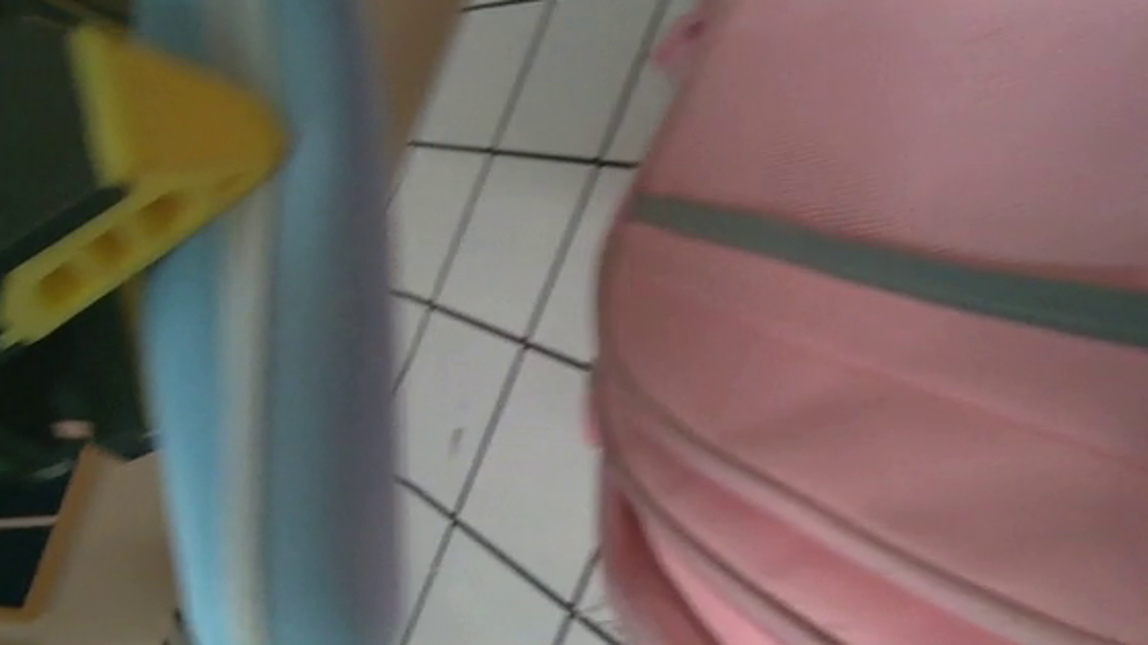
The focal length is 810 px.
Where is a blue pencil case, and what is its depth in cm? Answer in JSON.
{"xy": [265, 317], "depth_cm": 15.3}
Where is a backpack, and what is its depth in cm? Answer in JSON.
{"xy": [890, 385], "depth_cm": 16.7}
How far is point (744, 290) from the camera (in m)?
0.21
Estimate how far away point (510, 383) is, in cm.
42.5
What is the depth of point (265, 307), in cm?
15.4
